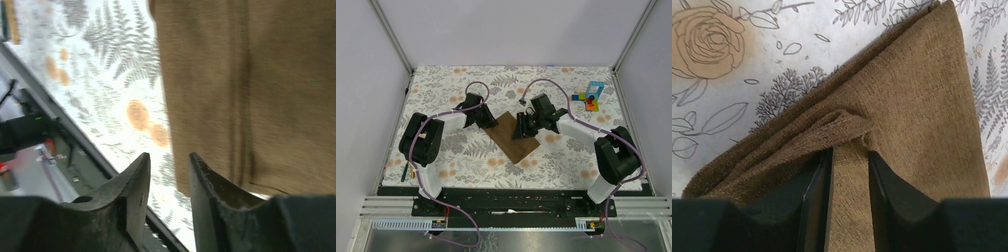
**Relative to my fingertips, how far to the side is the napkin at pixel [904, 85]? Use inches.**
Right 1.2 inches.

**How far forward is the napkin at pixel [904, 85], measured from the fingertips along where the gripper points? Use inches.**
1.4 inches.

